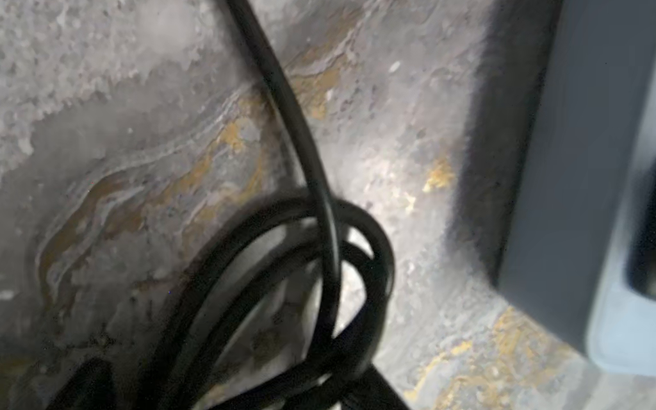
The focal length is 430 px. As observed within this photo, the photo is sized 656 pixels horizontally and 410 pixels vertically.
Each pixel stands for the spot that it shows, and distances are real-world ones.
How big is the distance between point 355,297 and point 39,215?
0.076 metres

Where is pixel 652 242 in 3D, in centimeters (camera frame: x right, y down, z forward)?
(6.1, 0.5, 10.2)

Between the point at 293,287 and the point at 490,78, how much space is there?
6.7 centimetres

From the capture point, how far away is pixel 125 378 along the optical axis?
0.097 m

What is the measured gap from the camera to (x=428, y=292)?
0.396ft

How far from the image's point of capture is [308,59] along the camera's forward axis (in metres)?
0.095

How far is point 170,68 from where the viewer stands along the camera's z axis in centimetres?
8.4

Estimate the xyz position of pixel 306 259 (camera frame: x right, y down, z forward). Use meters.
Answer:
(-0.006, 0.011, 0.104)

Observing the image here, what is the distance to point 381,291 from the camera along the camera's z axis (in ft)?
0.343

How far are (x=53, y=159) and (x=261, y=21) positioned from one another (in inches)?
2.06

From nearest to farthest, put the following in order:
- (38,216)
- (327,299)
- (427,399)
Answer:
(38,216) < (327,299) < (427,399)

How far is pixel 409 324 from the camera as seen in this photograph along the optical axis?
0.121 metres

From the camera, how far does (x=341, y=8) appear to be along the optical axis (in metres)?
0.095

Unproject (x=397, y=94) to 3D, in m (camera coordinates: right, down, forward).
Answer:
(0.015, -0.025, 0.105)

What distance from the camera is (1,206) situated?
0.257 ft

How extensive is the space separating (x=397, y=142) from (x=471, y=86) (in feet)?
0.072

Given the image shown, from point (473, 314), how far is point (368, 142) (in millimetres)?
53

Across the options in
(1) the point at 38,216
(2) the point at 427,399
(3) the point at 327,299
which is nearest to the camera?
(1) the point at 38,216

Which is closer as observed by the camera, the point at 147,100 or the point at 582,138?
the point at 147,100

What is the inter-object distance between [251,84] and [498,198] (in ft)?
0.226

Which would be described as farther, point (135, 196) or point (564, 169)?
point (564, 169)

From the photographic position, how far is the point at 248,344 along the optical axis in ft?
0.347

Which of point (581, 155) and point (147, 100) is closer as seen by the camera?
point (147, 100)
